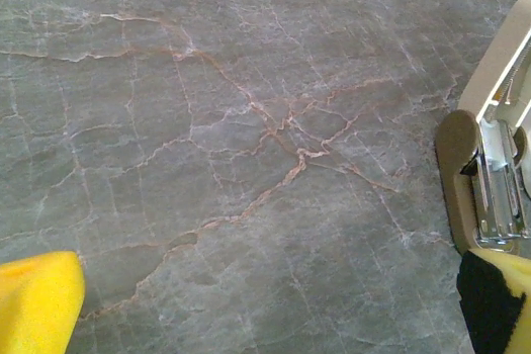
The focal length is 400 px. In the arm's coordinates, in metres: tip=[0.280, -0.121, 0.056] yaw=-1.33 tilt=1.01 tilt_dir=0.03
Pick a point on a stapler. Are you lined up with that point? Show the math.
Stapler: pixel (481, 139)
Going straight down, the gripper lands at: (227, 295)
Gap right in the picture ≈ 0.101 m
Gap up in the picture ≈ 0.061 m
Picture right, in the arm's axes = (cos(yaw), sin(yaw)) = (cos(-1.33), sin(-1.33)) = (0.238, -0.971)
Picture up, in the arm's axes = (-sin(yaw), cos(yaw)) = (0.971, 0.238)
Move = gap right · picture right + gap up · picture up = 0.101 · (0.238, -0.971) + 0.061 · (0.971, 0.238) = (0.083, -0.084) m
Target = tip + move = (0.280, -0.121) + (0.083, -0.084) = (0.363, -0.205) m
Length of the move = √(0.083² + (-0.084)²) = 0.118 m
Lined up (within 0.02 m)? 0.118 ≥ 0.02, so no
